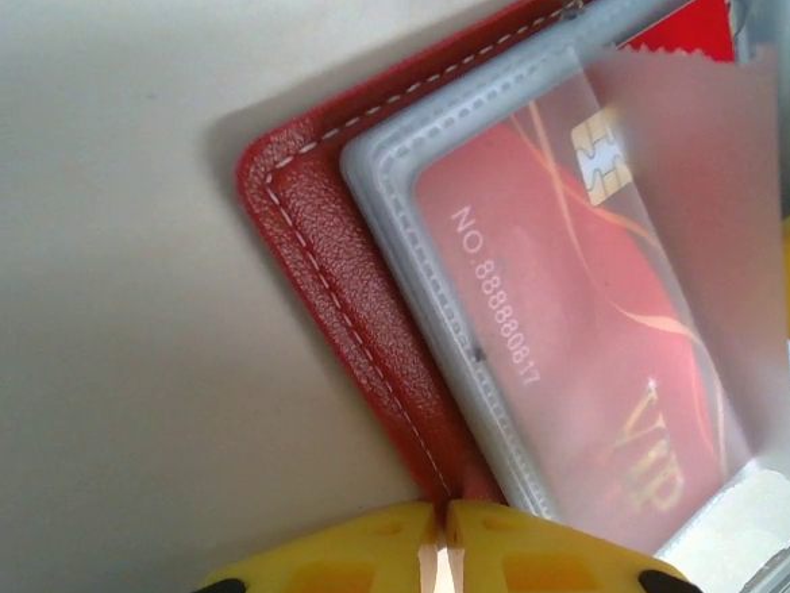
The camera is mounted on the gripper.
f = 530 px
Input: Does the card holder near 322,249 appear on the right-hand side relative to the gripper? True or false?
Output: false
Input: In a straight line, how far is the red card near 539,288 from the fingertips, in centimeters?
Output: around 4.6 cm
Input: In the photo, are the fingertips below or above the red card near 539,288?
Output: below
